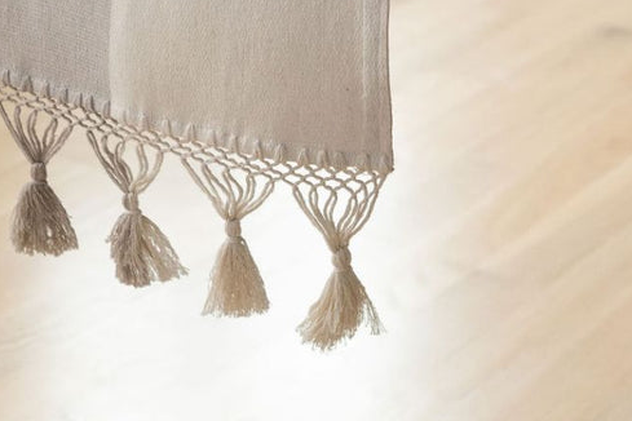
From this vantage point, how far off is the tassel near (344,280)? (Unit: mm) Around 1610 mm
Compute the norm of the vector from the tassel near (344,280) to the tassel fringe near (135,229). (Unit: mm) Around 166 mm
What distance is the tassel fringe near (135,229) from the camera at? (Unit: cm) Around 171.6 cm
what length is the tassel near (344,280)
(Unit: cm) Around 9.5 cm
